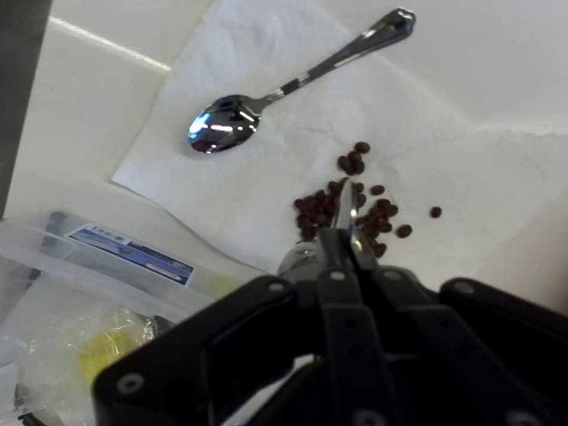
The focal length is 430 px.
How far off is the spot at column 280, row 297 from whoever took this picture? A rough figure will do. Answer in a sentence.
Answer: Measured from the camera, the spot at column 280, row 297 is 5 in away.
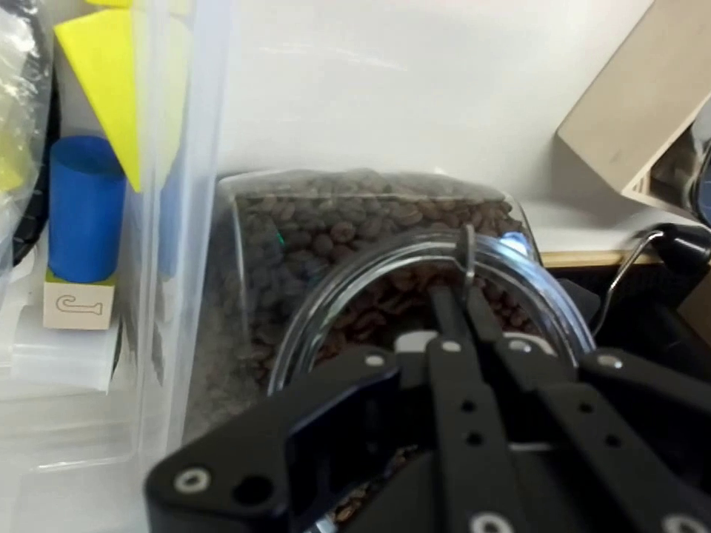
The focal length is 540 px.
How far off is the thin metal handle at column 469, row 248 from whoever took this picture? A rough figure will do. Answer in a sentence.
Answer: Measured from the camera, the thin metal handle at column 469, row 248 is 7 in away.
